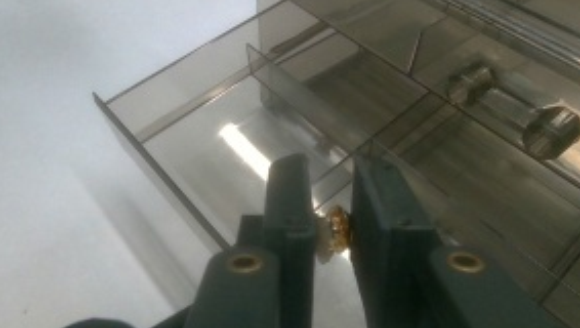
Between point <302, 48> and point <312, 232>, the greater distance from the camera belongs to point <302, 48>.
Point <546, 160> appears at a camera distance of 5.0 inches.
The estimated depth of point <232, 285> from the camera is 2.5 inches.
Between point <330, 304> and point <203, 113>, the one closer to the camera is point <330, 304>.
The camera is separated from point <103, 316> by 6.8 inches.
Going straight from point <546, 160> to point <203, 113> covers 6.7 inches.
